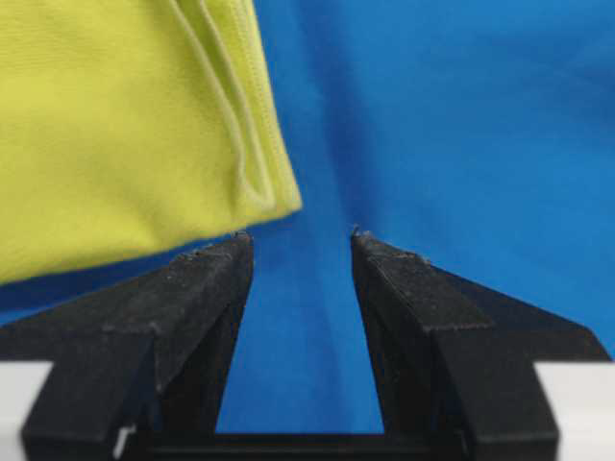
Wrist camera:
distance camera the spot at (x=401, y=173)
[a] 10 in
[b] 90 in
[c] 21 in
[d] 43 in

[a] 10 in

Report the point-to-point distance between the spot at (x=204, y=161) and the spot at (x=229, y=32).
[a] 1 in
[b] 2 in

[b] 2 in

How far would I have to move to get from the spot at (x=432, y=250) to the spot at (x=360, y=418) in a straight line?
[a] 6 in
[b] 3 in
[c] 9 in
[d] 4 in

[b] 3 in

What is the distance between the spot at (x=528, y=229) and the spot at (x=401, y=173), measured point to point?
[a] 4 in
[b] 10 in
[c] 6 in
[d] 2 in

[d] 2 in

The spot at (x=360, y=418): less than 5.8 in from camera?
[a] No
[b] Yes

[a] No

Depth of the spot at (x=432, y=250) from the viewer?
[a] 10 in
[b] 7 in

[a] 10 in

Tell me the distance between the camera and the spot at (x=204, y=161).
[a] 9 in
[b] 6 in

[a] 9 in

